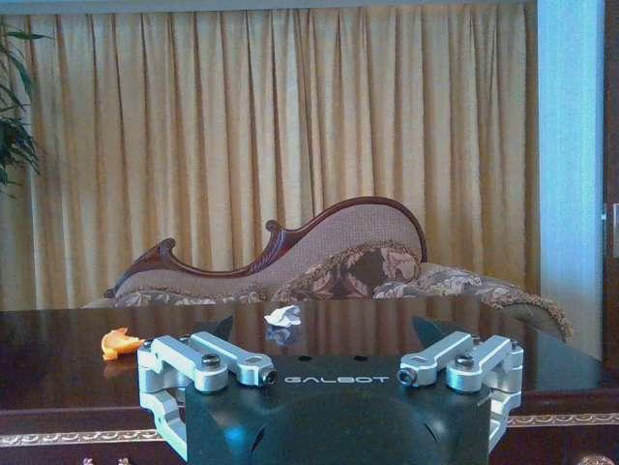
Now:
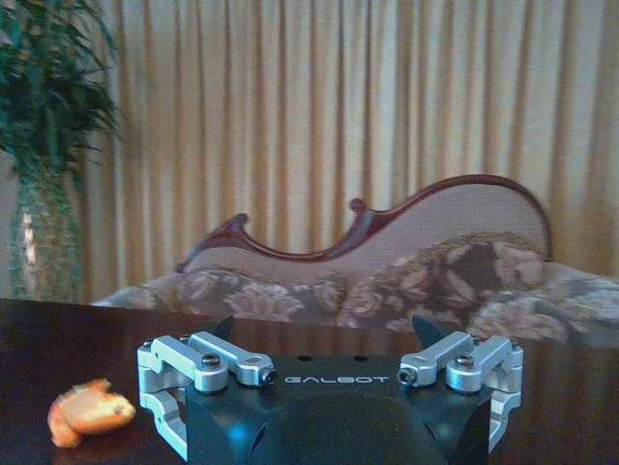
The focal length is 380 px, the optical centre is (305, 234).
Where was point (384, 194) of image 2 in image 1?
[294, 215]
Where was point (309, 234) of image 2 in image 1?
[230, 253]
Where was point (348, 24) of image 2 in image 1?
[256, 72]
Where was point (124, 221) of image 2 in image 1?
[41, 253]
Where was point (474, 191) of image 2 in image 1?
[364, 210]
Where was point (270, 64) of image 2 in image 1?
[187, 103]
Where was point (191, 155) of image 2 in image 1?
[112, 186]
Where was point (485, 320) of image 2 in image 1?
hidden
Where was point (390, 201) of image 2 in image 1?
[300, 221]
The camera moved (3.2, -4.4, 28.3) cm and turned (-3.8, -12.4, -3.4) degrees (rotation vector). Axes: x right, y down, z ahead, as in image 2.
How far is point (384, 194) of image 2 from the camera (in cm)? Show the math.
Match in image 1: (294, 215)
Lens distortion: small
Corrected for the turn = (294, 215) rotated by (3.8, 12.4, 3.4) degrees = (379, 191)
Parallax in x = 379 − 384 = -5 px, too small to triangulate
Depth by eye ≈ 213.6 cm
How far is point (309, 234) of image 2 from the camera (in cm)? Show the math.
Match in image 1: (230, 253)
Lens distortion: small
Corrected for the turn = (230, 253) rotated by (3.8, 12.4, 3.4) degrees = (313, 226)
Parallax in y = 226 − 234 = -8 px, too small to triangulate
Depth by eye ≈ 230.3 cm
